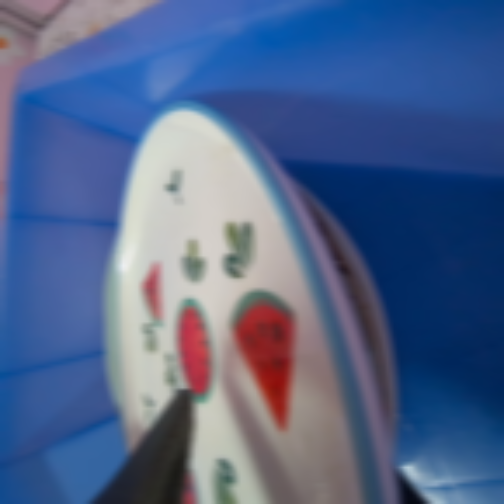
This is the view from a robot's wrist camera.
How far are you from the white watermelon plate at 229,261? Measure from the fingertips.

4.6 centimetres

